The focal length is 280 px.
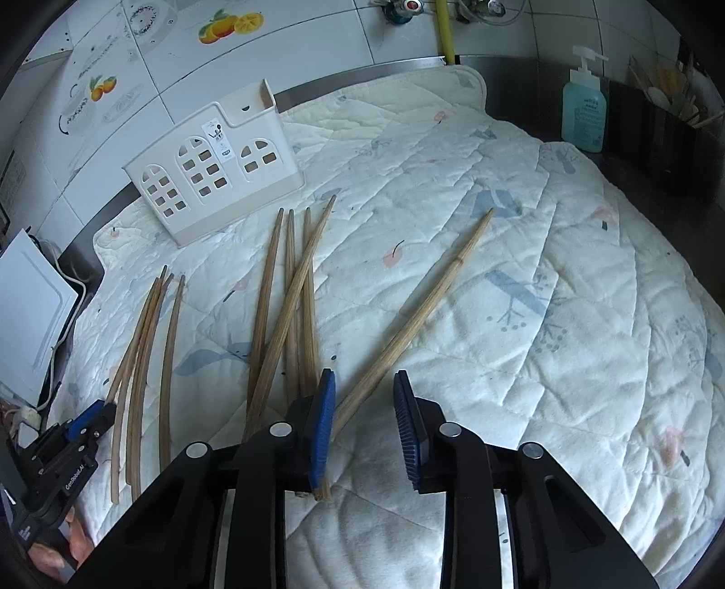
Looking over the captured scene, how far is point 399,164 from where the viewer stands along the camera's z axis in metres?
0.28

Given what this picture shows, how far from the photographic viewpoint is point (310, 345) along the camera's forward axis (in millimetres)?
154

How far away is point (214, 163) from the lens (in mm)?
242

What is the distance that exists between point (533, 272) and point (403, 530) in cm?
15.7

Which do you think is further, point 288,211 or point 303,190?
point 303,190

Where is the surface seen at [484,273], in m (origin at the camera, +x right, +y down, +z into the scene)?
(0.074, -0.021, 0.157)

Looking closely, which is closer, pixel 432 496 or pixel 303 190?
pixel 432 496

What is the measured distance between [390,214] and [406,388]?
0.16 metres

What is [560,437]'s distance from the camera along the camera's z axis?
0.299ft

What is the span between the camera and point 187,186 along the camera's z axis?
25.1 cm

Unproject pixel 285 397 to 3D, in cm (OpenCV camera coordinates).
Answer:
(-4.2, 4.9, 14.3)

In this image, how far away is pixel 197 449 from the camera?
0.209 ft

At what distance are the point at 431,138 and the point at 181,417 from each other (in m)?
0.40

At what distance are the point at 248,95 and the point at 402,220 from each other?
0.818 ft

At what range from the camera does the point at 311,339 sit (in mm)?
157

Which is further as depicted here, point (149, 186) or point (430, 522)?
point (149, 186)

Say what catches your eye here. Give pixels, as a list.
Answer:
- dark container [666, 131]
- blue-green soap pump bottle [583, 113]

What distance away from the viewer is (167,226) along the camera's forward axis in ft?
0.93
